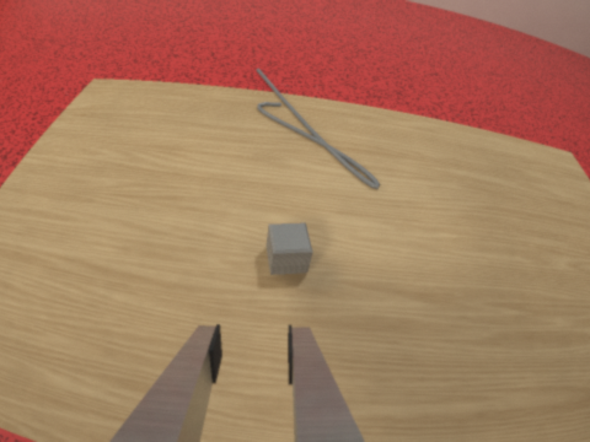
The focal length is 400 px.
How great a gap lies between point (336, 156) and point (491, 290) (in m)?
0.15

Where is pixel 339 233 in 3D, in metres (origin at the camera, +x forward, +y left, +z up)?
(0.255, -0.029, -0.008)

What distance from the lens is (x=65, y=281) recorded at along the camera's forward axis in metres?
0.20

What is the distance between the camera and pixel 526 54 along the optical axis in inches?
26.01

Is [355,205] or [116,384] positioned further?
[355,205]

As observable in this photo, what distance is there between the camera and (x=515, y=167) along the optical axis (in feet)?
1.13

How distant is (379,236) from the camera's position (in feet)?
0.85

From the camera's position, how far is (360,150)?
1.064 ft

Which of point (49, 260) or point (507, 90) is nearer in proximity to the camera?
point (49, 260)

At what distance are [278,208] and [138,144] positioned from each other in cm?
12.7

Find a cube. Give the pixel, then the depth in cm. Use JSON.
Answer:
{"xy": [288, 248], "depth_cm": 21.3}

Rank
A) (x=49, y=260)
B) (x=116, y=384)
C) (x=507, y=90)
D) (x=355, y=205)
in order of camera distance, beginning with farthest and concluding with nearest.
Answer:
(x=507, y=90)
(x=355, y=205)
(x=49, y=260)
(x=116, y=384)

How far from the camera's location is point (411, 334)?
208 mm

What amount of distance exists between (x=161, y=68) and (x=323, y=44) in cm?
21.4

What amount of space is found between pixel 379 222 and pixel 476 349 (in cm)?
10.5

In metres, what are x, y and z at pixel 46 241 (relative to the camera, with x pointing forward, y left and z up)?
(0.219, 0.155, -0.013)

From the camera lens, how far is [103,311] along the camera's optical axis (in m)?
0.19

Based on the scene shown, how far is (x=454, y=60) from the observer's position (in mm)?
530
